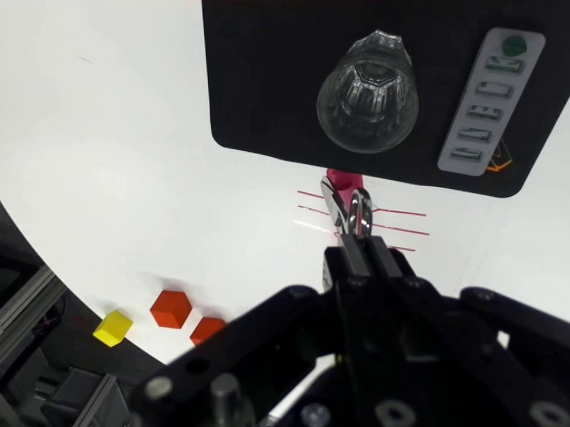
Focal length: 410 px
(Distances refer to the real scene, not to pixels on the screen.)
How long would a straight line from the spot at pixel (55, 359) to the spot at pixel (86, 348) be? ~424 mm.
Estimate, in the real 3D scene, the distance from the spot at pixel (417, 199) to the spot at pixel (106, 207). ~482 mm.
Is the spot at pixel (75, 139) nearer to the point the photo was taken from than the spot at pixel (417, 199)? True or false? False.
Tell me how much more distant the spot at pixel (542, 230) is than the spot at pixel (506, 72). ~99 mm.
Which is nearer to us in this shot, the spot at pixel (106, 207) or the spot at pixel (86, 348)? The spot at pixel (106, 207).
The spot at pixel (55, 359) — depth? ~2875 mm.
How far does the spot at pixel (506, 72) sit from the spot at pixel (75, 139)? ~553 mm.
